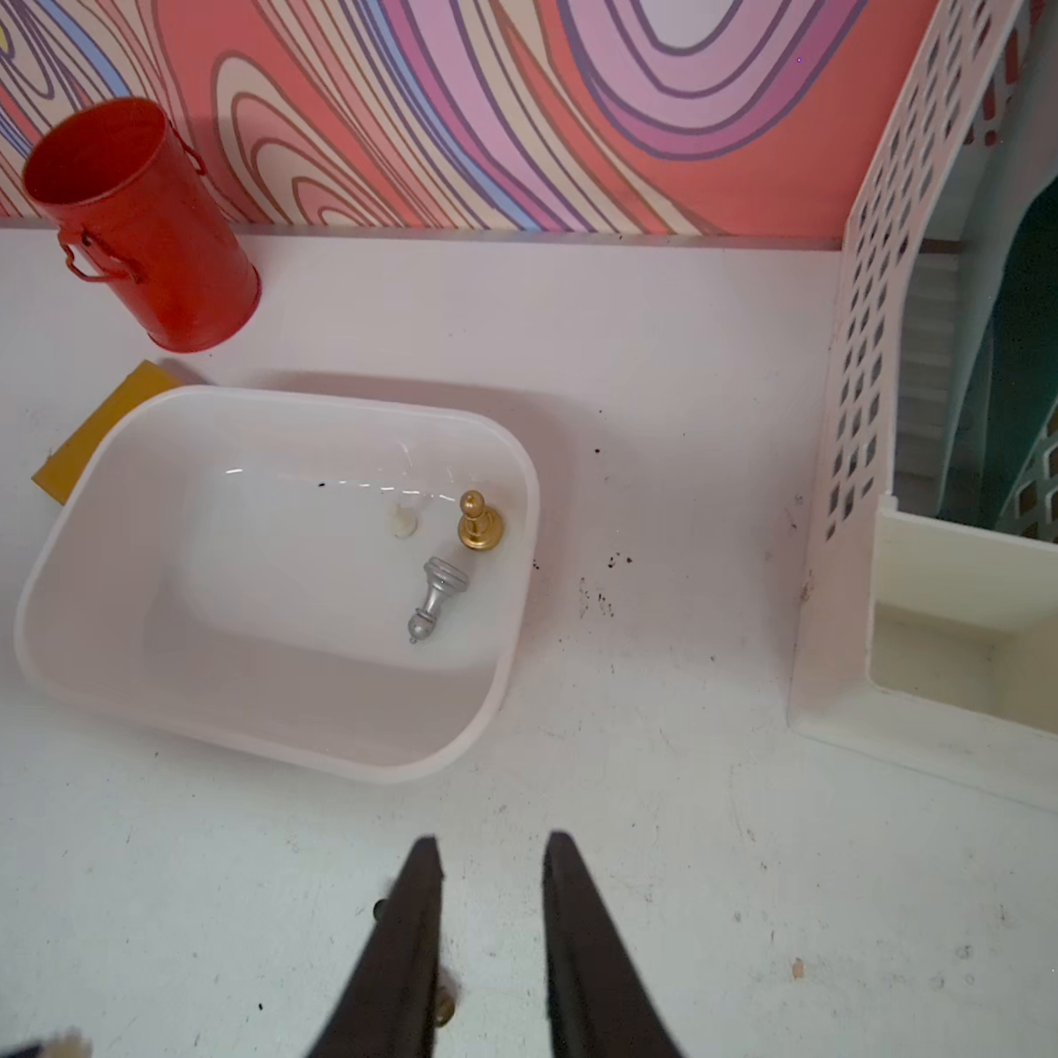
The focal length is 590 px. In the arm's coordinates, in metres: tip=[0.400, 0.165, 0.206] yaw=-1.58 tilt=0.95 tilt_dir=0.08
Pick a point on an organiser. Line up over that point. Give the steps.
Organiser: at (1006, 640)
Going straight down, the gripper lands at: (552, 864)
Error right in the image: about 0.206 m
Error up in the image: about 0.085 m
Image right, in the arm's axes = (cos(yaw), sin(yaw)) = (cos(-1.58), sin(-1.58)) = (-0.009, -1.000)
Image up, in the arm's axes = (-sin(yaw), cos(yaw)) = (1.000, -0.009)
Move = error right * image right + error up * image up = 0.206 * (-0.009, -1.000) + 0.085 * (1.000, -0.009) = (0.083, -0.207) m
Target = tip + move = (0.400, 0.165) + (0.083, -0.207) = (0.483, -0.042) m
Distance to move = sqrt(0.083^2 + (-0.207)^2) = 0.223 m
Lined up before moving (within 0.02 m)? 0.223 >= 0.02, so no
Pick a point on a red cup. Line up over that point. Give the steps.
Red cup: at (142, 227)
Going straight down, the gripper lands at: (552, 864)
Error right in the image: about -0.239 m
Error up in the image: about 0.322 m
Image right, in the arm's axes = (cos(yaw), sin(yaw)) = (cos(-1.58), sin(-1.58)) = (-0.009, -1.000)
Image up, in the arm's axes = (-sin(yaw), cos(yaw)) = (1.000, -0.009)
Move = error right * image right + error up * image up = -0.239 * (-0.009, -1.000) + 0.322 * (1.000, -0.009) = (0.324, 0.236) m
Target = tip + move = (0.400, 0.165) + (0.324, 0.236) = (0.724, 0.401) m
Distance to move = sqrt(0.324^2 + 0.236^2) = 0.401 m
Lined up before moving (within 0.02 m)? 0.401 >= 0.02, so no
